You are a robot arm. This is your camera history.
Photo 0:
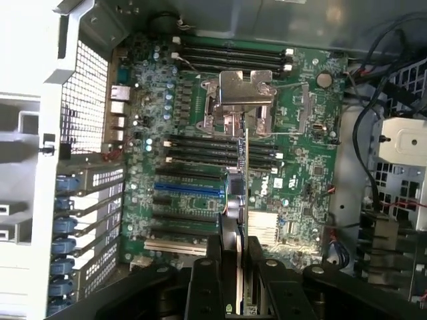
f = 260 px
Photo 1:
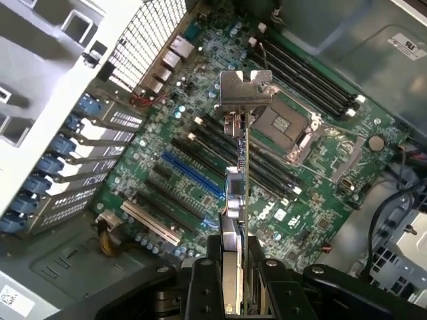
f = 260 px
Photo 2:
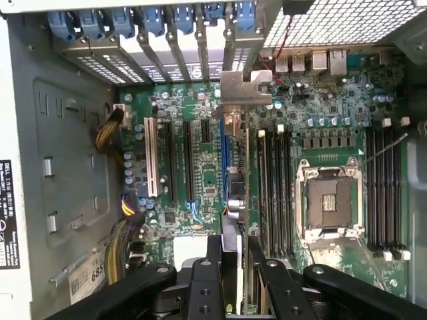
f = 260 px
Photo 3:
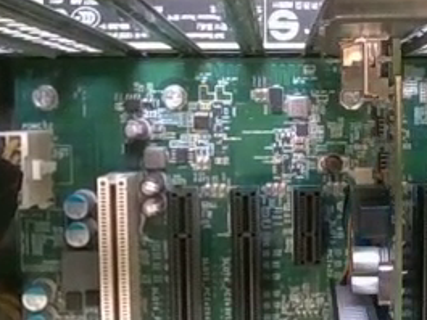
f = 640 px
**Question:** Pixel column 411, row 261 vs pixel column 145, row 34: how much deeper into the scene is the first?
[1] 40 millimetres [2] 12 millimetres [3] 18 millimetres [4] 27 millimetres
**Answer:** [1] 40 millimetres

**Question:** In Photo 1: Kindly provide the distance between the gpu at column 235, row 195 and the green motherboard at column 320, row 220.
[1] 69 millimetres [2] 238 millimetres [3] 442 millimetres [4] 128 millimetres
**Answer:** [2] 238 millimetres

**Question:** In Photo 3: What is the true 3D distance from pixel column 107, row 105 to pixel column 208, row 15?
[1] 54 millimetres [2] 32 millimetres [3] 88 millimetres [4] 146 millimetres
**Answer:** [3] 88 millimetres

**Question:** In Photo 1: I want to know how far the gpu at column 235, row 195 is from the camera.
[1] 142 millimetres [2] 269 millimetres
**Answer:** [1] 142 millimetres

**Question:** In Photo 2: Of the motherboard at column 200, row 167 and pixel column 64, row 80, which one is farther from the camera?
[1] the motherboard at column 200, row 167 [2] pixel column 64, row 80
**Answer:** [1] the motherboard at column 200, row 167

